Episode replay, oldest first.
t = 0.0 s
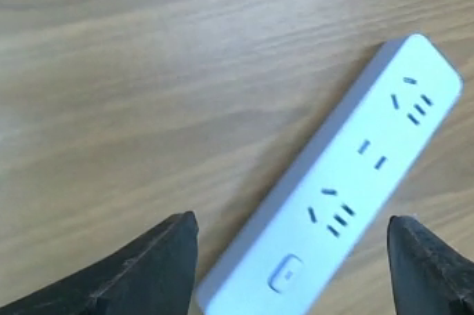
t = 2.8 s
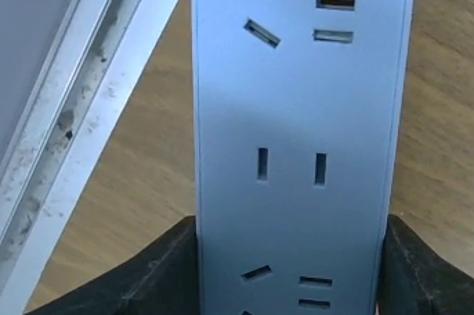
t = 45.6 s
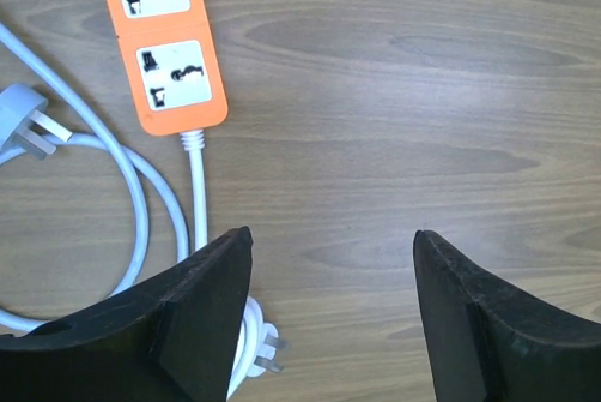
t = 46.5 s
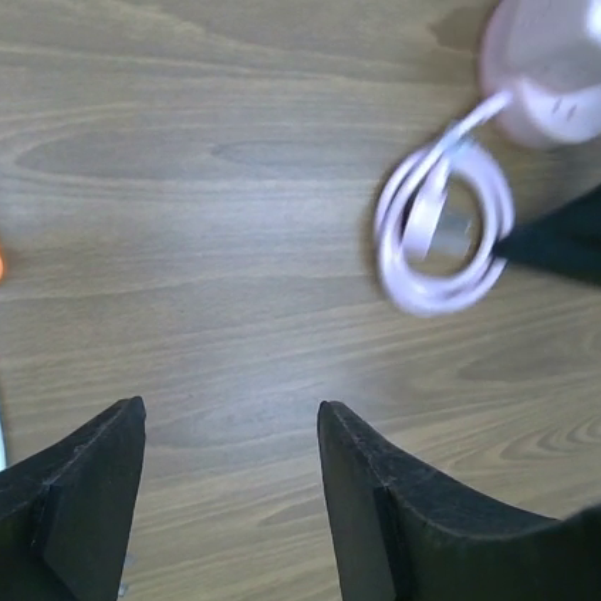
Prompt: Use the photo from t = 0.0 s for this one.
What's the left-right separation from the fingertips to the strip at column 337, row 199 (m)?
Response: Right: 0.018 m.

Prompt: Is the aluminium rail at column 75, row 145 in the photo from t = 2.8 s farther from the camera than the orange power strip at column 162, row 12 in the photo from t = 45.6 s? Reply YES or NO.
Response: NO.

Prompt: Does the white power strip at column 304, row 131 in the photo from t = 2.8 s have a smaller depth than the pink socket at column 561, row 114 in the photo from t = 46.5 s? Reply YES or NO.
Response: YES.

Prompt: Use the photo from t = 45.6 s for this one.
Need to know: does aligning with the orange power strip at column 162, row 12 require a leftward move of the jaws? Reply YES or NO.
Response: YES.

